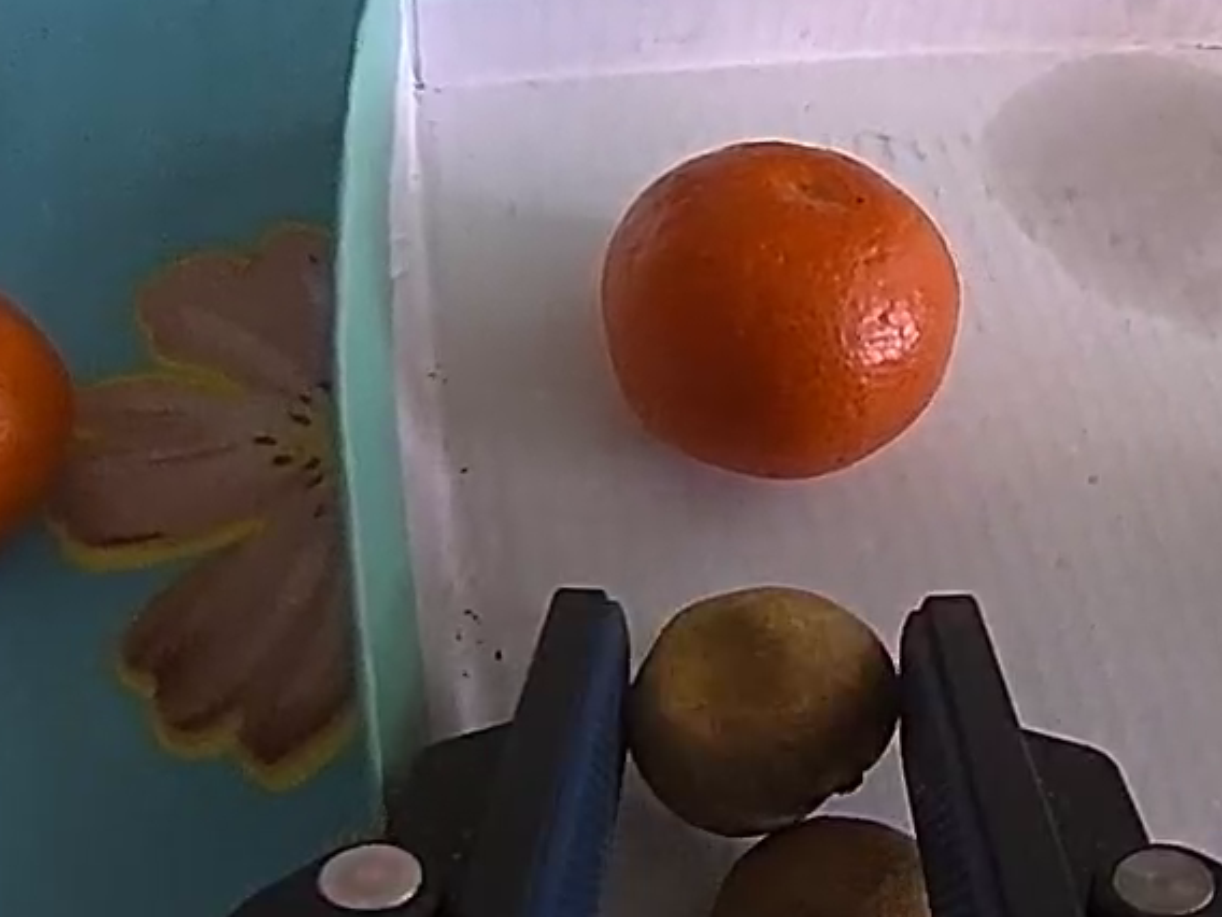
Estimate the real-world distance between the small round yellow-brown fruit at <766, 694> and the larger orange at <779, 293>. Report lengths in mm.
Approx. 41 millimeters.

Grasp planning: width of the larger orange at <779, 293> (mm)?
Approx. 38 millimeters.

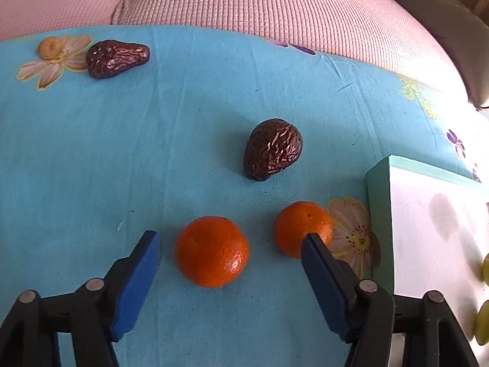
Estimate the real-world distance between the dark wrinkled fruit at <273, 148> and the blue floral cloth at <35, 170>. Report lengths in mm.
Approx. 165 millimeters.

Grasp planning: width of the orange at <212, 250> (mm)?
Approx. 37 millimeters.

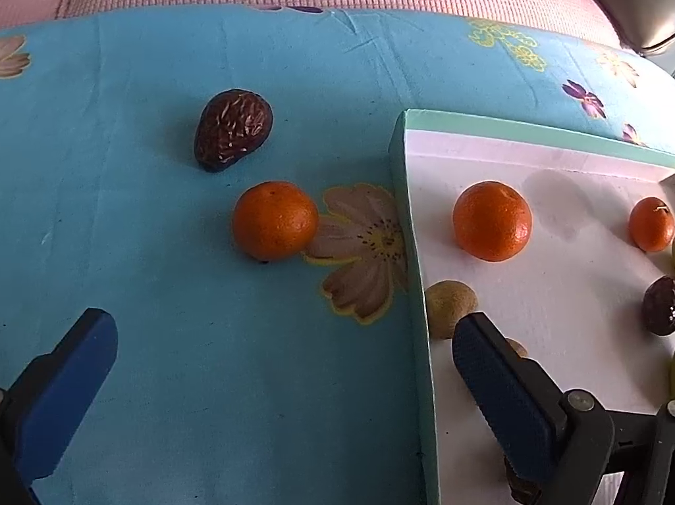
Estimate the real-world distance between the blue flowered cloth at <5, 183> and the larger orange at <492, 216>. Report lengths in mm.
Approx. 245 millimeters.

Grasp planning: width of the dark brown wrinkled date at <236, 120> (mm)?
Approx. 42 millimeters.

